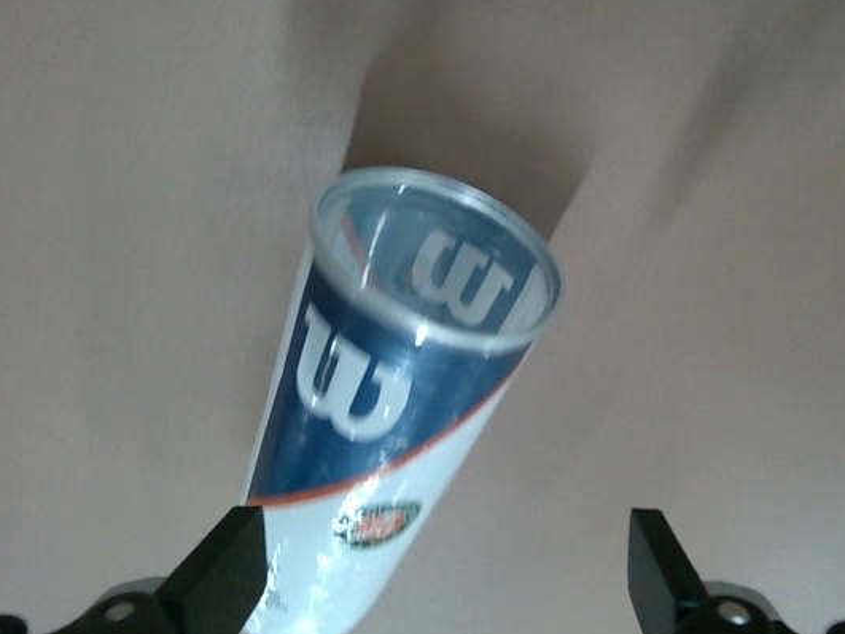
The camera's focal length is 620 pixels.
the can at pixel [428, 289] horizontal offset from tool tip:
Left by 1.1 cm.
tool tip to the can at pixel [428, 289] along axis:
6.8 cm.
